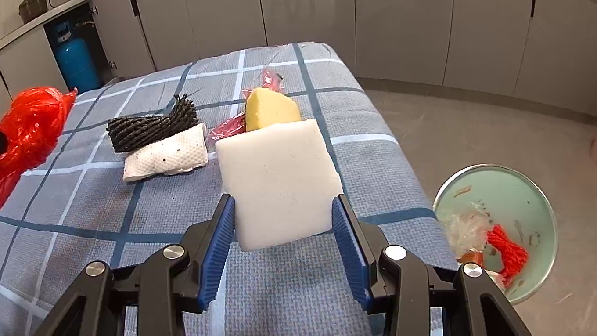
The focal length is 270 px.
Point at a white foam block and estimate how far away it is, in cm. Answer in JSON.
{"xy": [282, 179], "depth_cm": 12.5}
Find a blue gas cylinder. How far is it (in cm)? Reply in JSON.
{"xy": [72, 56], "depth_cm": 141.4}
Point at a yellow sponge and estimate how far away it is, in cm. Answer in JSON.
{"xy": [267, 106], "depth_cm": 25.4}
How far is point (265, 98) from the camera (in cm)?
26.0
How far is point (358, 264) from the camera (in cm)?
7.4
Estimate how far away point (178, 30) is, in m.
1.364
